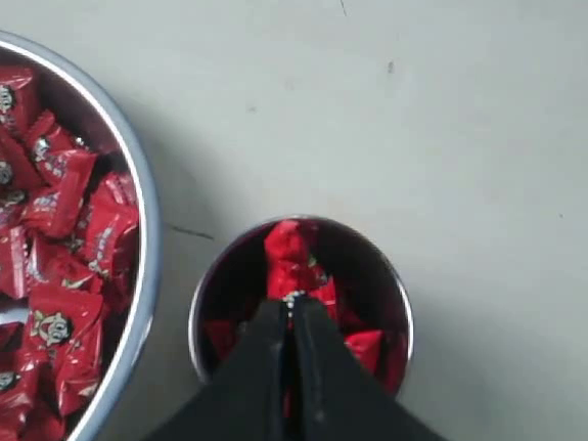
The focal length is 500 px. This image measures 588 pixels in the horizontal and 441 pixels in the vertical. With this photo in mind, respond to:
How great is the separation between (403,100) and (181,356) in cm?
17.1

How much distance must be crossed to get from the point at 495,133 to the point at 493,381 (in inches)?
4.92

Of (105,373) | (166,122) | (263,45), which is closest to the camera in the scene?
(105,373)

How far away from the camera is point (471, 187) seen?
255mm

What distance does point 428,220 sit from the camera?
0.25 m

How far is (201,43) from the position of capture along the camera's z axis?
10.92 inches

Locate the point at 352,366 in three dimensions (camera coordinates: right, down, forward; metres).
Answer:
(0.010, 0.025, 0.086)

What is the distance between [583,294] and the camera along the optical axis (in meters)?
0.24

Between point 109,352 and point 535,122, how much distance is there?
236mm

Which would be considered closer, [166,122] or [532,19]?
[166,122]

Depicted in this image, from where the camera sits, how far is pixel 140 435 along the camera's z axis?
8.16 inches

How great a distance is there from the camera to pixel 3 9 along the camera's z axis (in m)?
0.28

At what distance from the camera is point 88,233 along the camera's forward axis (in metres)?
0.21

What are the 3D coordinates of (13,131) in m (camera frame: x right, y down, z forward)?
(-0.130, -0.041, 0.234)

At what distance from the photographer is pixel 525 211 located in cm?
25.2

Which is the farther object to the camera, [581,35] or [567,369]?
[581,35]

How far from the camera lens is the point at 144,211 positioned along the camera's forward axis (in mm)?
200

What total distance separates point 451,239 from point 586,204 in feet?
0.24

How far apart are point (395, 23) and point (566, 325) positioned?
184mm

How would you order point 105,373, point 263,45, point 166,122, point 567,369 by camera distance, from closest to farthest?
1. point 105,373
2. point 567,369
3. point 166,122
4. point 263,45

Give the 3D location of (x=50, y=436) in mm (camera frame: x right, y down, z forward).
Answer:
(-90, 79, 191)

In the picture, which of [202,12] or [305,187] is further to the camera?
[202,12]

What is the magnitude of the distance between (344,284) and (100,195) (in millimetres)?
117
